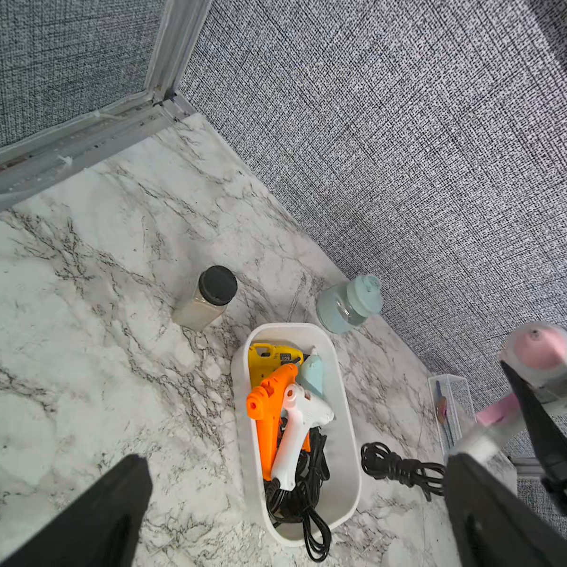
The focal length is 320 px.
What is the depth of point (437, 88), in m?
0.462
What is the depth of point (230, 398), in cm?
43.5
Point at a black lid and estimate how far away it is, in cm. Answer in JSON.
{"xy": [211, 294], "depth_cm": 35.4}
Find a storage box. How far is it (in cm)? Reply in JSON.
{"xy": [348, 442], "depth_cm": 46.0}
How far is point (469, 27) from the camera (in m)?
0.408
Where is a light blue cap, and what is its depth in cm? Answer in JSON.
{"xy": [367, 295], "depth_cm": 52.3}
